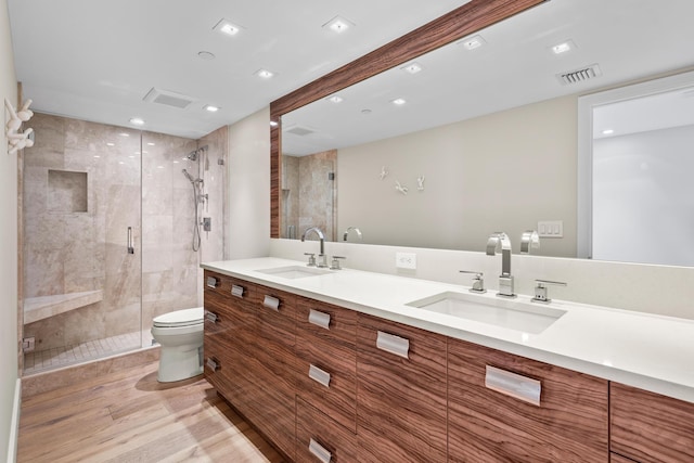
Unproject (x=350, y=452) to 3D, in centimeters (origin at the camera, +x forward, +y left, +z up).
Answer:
(129, -1, -84)

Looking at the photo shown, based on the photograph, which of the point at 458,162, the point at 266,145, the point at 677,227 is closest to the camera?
the point at 677,227

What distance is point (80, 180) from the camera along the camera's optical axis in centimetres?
334

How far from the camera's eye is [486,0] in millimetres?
1501

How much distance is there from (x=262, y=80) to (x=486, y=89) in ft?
5.17

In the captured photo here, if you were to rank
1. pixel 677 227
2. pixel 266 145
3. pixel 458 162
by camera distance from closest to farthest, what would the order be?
pixel 677 227, pixel 458 162, pixel 266 145

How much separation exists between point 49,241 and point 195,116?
178 centimetres

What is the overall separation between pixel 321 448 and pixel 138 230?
10.5 feet

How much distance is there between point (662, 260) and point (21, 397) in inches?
150

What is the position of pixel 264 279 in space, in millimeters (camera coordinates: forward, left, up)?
(1784, 439, -252)

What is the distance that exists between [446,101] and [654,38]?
80cm

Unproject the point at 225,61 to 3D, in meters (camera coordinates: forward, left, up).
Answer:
(2.14, 0.78, 1.08)

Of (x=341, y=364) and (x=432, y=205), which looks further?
(x=432, y=205)

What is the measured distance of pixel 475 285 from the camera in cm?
147

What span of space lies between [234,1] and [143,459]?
7.66ft

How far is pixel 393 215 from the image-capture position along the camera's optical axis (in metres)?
2.01

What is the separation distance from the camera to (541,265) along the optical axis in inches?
54.1

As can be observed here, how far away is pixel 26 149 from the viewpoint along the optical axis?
9.74 ft

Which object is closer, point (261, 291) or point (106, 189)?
point (261, 291)

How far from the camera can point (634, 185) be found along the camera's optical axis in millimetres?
1171

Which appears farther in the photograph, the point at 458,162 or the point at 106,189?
the point at 106,189

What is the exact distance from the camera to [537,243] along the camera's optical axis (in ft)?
4.36

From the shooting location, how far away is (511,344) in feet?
2.83
